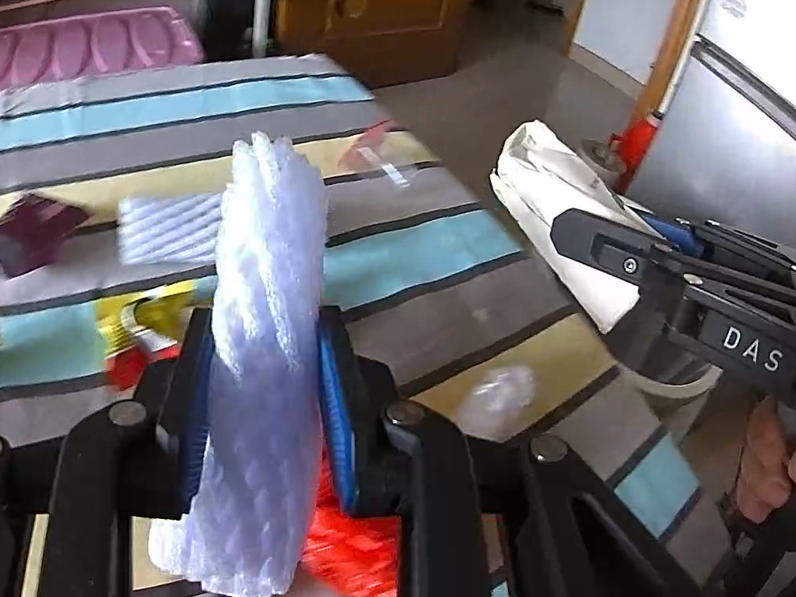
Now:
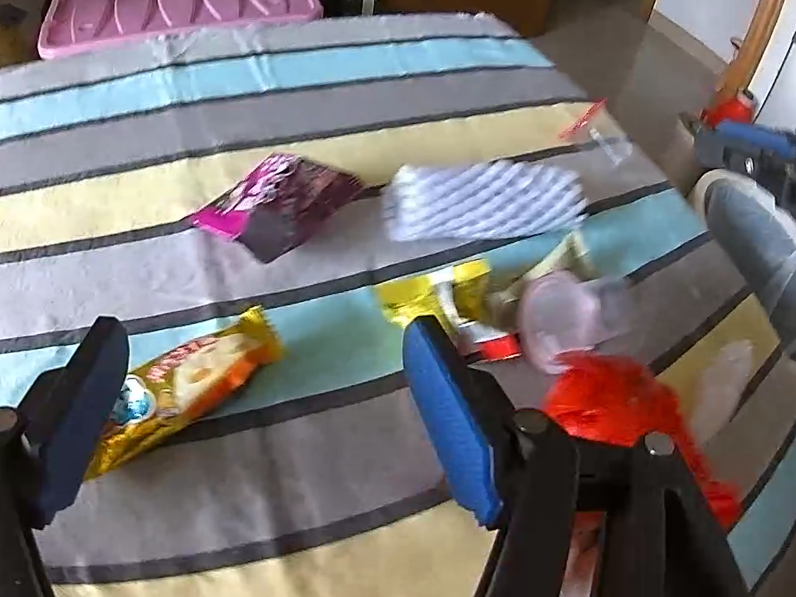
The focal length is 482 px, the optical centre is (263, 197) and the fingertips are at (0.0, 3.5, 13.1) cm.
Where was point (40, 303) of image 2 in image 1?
out of view
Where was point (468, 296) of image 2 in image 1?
[156, 309]
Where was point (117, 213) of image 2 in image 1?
out of view
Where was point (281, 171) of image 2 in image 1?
[18, 204]
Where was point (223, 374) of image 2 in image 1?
out of view
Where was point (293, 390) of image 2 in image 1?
[13, 379]
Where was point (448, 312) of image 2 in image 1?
[124, 321]
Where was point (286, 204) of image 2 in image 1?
[19, 231]
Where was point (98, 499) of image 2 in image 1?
out of view
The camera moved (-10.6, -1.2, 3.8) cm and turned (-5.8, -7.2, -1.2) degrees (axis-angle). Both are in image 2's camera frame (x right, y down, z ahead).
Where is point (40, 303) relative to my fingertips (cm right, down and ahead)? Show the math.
Same point in image 1: out of view, so can't triangulate
Estimated depth ≈ 20.2 cm
Right of the camera ≈ -10.3 cm
Down from the camera ≈ 4.9 cm
Offset = (right, down, depth) - fingertips = (-10.3, 4.9, 20.2) - (0.0, 3.5, 13.1) = (-10.3, 1.4, 7.1) cm
Is that point where the fingertips would close? no
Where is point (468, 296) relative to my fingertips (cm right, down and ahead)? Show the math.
Same point in image 1: (156, 309)
Lens distortion: too large to triangulate
Estimated depth ≈ 18.1 cm
Right of the camera ≈ 8.4 cm
Down from the camera ≈ 4.0 cm
Offset = (right, down, depth) - fingertips = (8.4, 4.0, 18.1) - (0.0, 3.5, 13.1) = (8.4, 0.5, 5.0) cm
Is that point where the fingertips would close? no
